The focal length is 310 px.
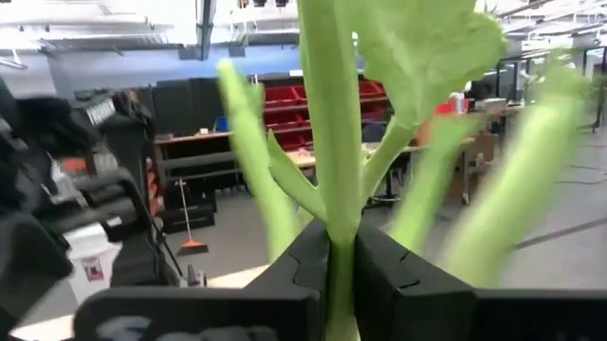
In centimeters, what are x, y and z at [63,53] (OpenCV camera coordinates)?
(-332.8, -162.6, 417.8)

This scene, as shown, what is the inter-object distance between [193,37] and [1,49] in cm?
243.8

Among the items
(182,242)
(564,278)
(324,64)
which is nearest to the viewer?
(324,64)

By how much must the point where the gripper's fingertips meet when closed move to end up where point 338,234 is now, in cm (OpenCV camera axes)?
(-0.1, -0.1, -2.4)

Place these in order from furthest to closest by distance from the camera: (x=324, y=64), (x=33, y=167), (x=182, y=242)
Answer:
(x=182, y=242), (x=33, y=167), (x=324, y=64)

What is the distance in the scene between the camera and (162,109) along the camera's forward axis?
3992 millimetres

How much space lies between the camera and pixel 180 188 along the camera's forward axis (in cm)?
357.9

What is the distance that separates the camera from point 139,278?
1.571 feet

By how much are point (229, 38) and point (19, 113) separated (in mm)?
4666

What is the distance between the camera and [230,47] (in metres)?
4.54

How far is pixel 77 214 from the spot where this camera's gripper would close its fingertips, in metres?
0.21

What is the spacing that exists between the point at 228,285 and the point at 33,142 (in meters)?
0.47

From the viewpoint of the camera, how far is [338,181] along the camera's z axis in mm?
82

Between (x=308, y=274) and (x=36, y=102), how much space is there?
0.33 m

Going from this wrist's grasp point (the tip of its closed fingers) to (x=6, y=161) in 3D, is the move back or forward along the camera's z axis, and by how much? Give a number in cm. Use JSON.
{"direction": "forward", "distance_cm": 10.1}

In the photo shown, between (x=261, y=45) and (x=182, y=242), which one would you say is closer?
(x=182, y=242)

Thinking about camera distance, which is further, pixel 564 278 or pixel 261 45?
pixel 261 45

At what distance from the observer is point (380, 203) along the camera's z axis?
3.19m

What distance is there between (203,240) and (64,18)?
3.30 m

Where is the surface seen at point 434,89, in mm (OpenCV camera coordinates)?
(44, -28, 103)

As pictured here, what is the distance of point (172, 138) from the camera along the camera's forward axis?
3.85 meters

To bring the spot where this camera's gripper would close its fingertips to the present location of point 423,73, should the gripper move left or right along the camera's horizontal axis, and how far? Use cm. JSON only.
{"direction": "right", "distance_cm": 2.9}

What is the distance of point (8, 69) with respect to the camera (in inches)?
159.27

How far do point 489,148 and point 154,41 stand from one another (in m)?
4.45

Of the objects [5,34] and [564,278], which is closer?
[564,278]

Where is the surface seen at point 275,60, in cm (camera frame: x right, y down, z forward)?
(-44.2, -168.7, 463.5)

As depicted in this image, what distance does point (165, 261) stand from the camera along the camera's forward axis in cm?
53.2
